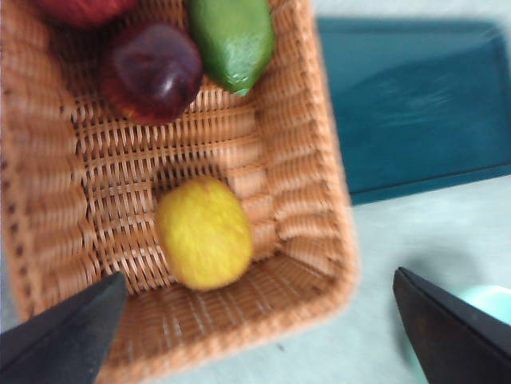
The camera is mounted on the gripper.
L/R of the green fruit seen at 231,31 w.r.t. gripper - left
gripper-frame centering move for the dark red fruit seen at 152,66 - 63 mm left, then 66 mm up
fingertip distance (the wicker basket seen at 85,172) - 173 mm
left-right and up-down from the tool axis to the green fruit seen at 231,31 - 20 mm left, then 85 mm up
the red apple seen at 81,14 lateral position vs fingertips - 105 mm left
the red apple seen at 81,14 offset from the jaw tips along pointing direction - 127 mm
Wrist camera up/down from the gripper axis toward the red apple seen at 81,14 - up
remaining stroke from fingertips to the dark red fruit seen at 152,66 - 112 mm
